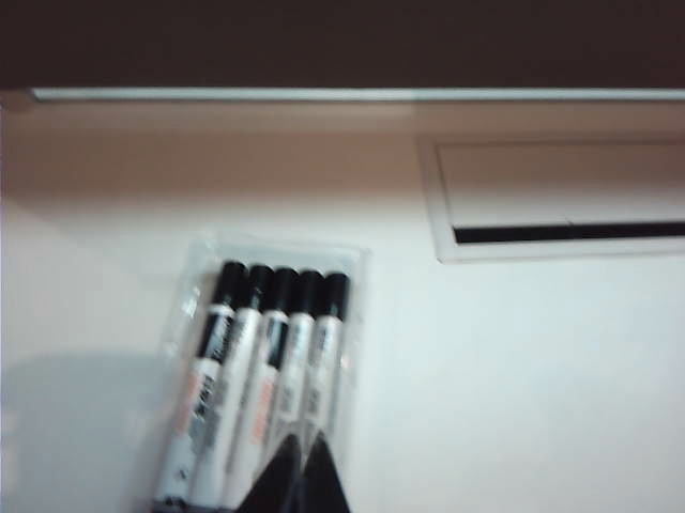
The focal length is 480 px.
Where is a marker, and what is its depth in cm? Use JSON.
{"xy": [210, 475], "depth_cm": 23.4}
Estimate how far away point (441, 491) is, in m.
0.25
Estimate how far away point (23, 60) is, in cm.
32.4
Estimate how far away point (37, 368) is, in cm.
26.9
